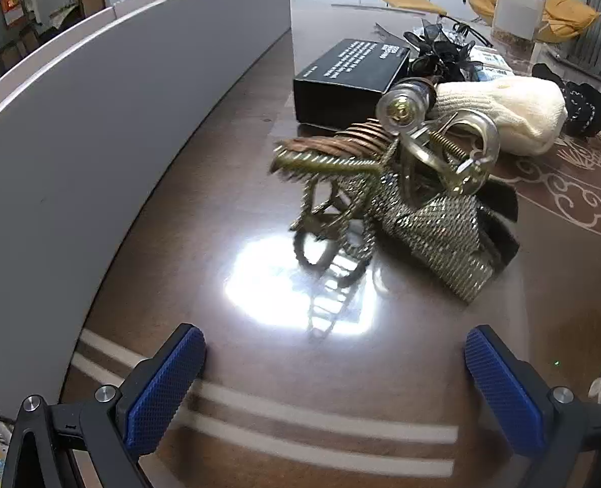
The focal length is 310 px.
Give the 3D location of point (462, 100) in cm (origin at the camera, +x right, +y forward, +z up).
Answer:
(10.2, 16.3, 9.2)

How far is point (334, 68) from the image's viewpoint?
174mm

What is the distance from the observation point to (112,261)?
14.3 centimetres

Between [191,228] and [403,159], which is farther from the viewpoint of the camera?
[191,228]

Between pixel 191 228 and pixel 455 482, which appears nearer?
pixel 455 482

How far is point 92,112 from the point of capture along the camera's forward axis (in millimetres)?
107

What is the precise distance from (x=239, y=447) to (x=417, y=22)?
540 mm

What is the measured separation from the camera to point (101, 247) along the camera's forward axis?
13.2cm

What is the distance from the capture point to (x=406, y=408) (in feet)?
0.31

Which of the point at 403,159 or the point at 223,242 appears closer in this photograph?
the point at 403,159

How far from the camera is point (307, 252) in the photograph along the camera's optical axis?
0.14m

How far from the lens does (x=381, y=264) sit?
5.10 inches

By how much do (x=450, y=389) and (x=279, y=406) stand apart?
63 mm

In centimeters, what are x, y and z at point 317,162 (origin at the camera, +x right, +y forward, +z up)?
(0.4, 7.4, 2.0)

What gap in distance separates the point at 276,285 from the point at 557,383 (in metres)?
0.13

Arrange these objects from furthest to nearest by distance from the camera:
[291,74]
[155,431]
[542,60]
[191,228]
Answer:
[542,60] > [291,74] > [191,228] > [155,431]

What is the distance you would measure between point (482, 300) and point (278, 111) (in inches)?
7.06

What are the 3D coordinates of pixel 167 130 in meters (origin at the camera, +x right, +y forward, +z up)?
(-0.083, 0.170, 0.068)

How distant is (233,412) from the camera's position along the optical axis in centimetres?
9.9

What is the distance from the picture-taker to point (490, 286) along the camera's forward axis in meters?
0.12

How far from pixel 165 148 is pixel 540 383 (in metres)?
0.21

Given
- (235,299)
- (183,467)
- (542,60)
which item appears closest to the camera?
(183,467)

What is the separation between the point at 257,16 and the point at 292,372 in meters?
0.31
